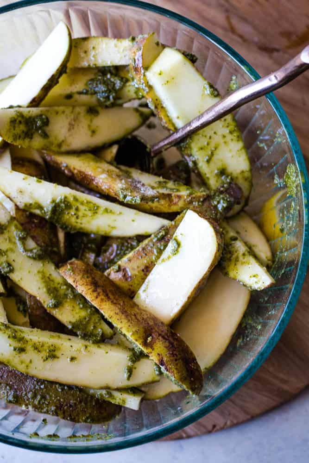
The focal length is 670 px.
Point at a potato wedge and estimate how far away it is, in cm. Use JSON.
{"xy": [187, 105], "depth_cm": 36.0}
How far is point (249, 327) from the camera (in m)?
0.378
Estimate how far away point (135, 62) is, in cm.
35.3
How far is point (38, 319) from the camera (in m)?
0.361
